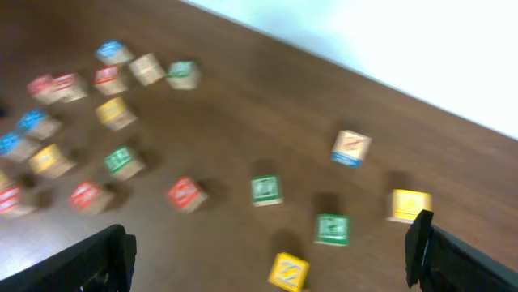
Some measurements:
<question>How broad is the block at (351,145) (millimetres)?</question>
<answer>I'd put it at 37 mm.</answer>
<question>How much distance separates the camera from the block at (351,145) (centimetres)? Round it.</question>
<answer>Its depth is about 31 cm.</answer>
